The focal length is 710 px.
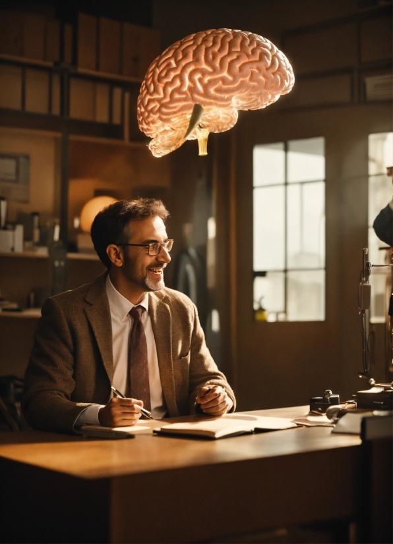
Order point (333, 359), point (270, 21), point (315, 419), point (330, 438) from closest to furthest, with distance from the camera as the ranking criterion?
point (330, 438) < point (315, 419) < point (333, 359) < point (270, 21)

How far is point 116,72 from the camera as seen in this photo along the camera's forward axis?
4.64m

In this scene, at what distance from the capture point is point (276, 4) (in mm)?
4914

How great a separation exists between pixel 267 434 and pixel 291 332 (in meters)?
2.57

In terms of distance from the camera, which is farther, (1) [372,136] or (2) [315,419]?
(1) [372,136]

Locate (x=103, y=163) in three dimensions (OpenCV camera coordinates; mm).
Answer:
(-609, -713, 4680)

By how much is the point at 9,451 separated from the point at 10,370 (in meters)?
3.17

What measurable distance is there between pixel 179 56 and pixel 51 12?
11.6 feet

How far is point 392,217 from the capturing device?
205 centimetres

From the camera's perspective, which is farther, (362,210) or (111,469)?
(362,210)

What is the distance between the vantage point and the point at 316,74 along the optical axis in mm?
4660

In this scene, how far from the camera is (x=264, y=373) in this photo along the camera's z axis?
172 inches

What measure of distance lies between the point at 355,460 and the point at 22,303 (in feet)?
10.9

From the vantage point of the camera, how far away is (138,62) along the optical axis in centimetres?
472

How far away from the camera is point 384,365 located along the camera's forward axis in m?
3.92

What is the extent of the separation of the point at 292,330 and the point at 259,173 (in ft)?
3.41

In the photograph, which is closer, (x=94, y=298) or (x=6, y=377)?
(x=94, y=298)

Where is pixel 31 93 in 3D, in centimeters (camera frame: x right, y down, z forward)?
(-102, -111, 441)

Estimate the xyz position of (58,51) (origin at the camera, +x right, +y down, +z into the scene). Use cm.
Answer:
(-87, -139, 450)

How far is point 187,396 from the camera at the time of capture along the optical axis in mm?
2391

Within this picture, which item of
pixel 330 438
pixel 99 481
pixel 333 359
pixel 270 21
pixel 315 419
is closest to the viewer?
pixel 99 481

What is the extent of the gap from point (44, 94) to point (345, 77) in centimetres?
191

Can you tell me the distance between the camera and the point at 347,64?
4.55 m
